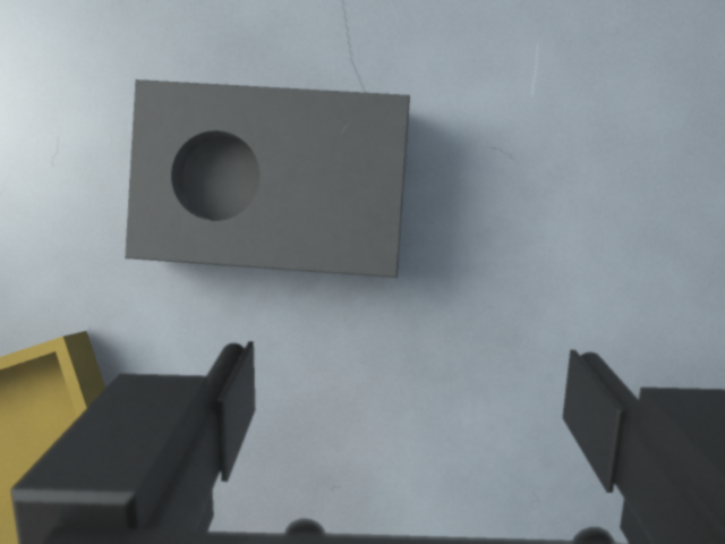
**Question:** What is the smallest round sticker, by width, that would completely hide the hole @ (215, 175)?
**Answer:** 1.0 inches

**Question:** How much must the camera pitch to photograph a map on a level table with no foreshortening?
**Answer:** 3°

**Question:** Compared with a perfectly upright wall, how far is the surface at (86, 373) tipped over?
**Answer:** 0°

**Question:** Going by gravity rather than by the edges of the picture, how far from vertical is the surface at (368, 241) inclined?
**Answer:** 90°

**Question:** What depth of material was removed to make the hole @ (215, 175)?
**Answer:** 0.4 inches

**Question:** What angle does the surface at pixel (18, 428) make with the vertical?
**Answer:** 90°

